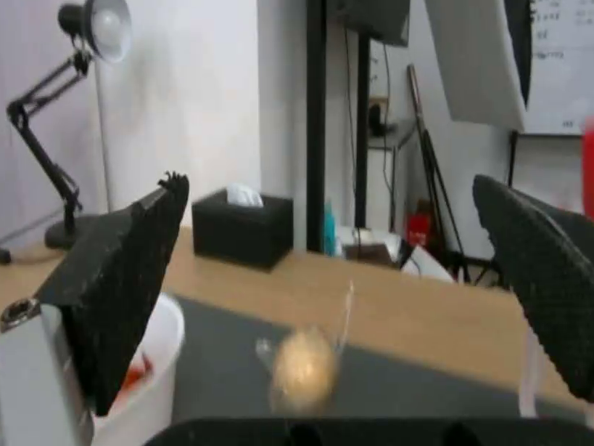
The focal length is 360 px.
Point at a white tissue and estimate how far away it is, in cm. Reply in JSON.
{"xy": [240, 195], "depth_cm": 81.4}
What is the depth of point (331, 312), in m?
0.62
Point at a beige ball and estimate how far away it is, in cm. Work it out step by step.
Pixel: (305, 366)
Opposite edges: (273, 368), (336, 371)
Span in pixels = sqrt((336 - 273)**2 + (371 - 368)**2) = 63 px
True span ~ 8.0 cm
Distance = focal length * true span / span in pixels = 360 * 8.0 / 63 = 45.7 cm
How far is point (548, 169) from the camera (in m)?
2.48
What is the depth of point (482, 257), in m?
2.75
